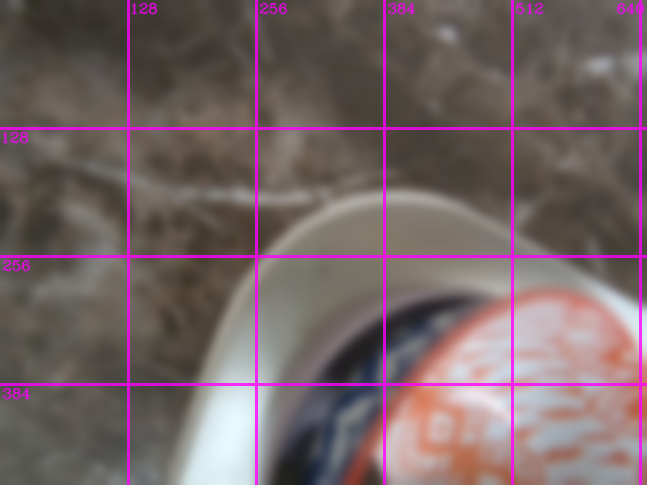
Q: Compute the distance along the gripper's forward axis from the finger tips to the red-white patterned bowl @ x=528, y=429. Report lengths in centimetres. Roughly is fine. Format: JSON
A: {"answer_cm": 4}
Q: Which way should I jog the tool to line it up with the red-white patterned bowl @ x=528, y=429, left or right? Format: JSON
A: {"answer": "right"}
